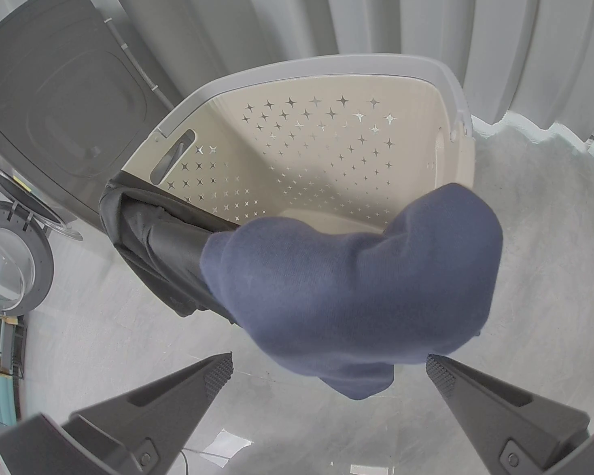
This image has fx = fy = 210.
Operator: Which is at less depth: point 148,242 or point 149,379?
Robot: point 148,242
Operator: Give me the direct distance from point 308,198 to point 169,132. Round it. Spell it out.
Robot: thirty-one centimetres
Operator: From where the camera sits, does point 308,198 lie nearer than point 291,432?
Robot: no
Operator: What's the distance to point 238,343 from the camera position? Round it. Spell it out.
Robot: forty-five centimetres
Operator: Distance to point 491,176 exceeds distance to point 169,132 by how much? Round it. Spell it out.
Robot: thirteen centimetres
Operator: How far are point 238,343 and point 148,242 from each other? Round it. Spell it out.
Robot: thirty-five centimetres
